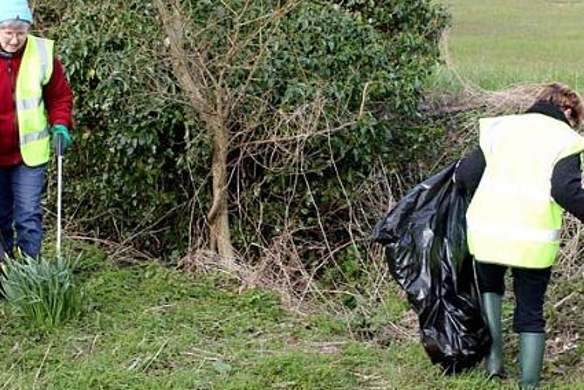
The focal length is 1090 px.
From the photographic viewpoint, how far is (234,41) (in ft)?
22.0

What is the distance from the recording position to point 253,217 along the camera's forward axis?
7452mm

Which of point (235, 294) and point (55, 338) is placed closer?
point (55, 338)

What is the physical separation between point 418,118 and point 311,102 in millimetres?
1065

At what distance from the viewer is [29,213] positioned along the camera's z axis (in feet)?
21.5

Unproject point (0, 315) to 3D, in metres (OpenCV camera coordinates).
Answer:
(-1.59, 0.66, 6.00)

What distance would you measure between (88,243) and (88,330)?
196cm

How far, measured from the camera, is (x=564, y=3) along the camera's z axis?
2313 centimetres

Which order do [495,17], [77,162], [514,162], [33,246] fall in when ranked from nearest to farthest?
[514,162] < [33,246] < [77,162] < [495,17]

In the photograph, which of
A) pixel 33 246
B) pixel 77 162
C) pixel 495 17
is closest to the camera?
pixel 33 246

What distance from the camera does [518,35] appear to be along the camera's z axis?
17816 millimetres

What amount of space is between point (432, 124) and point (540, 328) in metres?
2.90

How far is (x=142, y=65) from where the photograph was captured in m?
6.99

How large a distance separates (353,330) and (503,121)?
5.40 feet

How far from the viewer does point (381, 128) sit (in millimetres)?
7246

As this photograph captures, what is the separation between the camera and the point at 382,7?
7987 mm

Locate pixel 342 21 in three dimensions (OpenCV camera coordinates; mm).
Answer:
(341, -1166, 7309)

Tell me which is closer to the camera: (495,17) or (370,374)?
(370,374)

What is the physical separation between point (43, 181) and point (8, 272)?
148 centimetres

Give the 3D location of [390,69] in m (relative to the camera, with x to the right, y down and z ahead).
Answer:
(0.67, -0.85, 7.36)

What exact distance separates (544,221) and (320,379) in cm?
131

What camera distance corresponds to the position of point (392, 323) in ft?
20.8

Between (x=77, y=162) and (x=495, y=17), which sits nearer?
(x=77, y=162)
